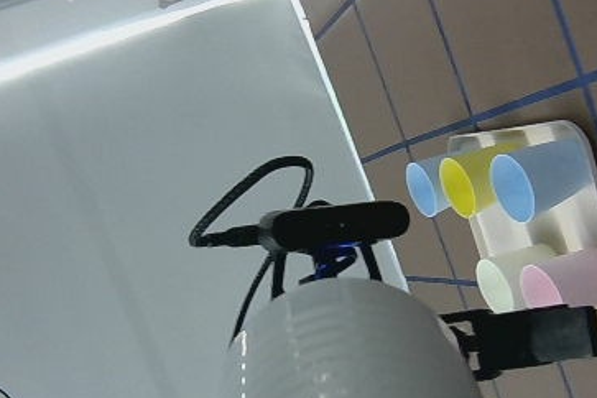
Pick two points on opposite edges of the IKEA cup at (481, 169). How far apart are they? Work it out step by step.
Physical span ≈ 6.5 cm
Opposite edges: (477, 150), (489, 203)
Span in pixels = √((489 − 477)² + (203 − 150)²) = 54 px
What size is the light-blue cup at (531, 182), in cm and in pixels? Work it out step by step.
Physical span ≈ 10.1 cm
Opposite edges: (497, 193), (589, 164)
Span in pixels = √((589 − 497)² + (193 − 164)²) = 96 px
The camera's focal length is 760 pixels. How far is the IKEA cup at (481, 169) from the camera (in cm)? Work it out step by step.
Distance from the camera = focal length × physical span / span in pixels = 760 × 6.5 / 54 = 91.5 cm
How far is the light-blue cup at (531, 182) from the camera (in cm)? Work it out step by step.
Distance from the camera = focal length × physical span / span in pixels = 760 × 10.1 / 96 = 80.0 cm
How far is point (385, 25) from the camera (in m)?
1.12
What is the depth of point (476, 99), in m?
0.97
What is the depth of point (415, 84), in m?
1.11
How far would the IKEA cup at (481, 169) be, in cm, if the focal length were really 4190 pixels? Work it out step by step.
Distance from the camera = focal length × physical span / span in pixels = 4190 × 6.5 / 54 = 504.4 cm
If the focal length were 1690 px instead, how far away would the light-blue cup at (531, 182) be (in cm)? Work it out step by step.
Distance from the camera = focal length × physical span / span in pixels = 1690 × 10.1 / 96 = 177.8 cm
